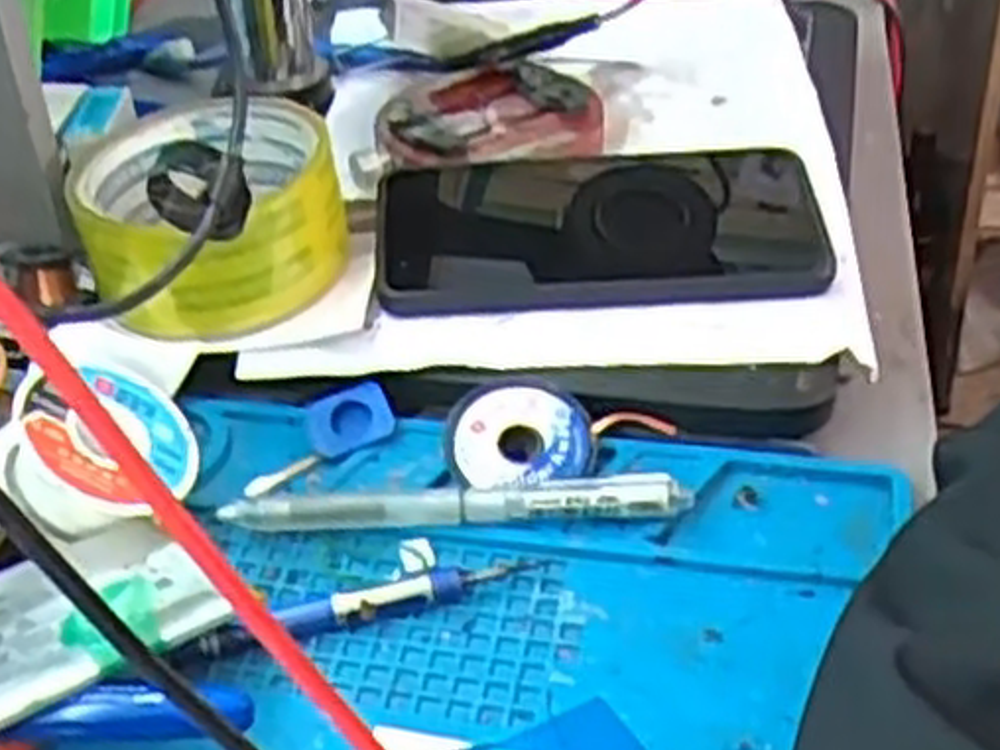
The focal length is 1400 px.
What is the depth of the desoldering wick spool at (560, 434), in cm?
43.0
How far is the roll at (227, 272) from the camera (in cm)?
47.8
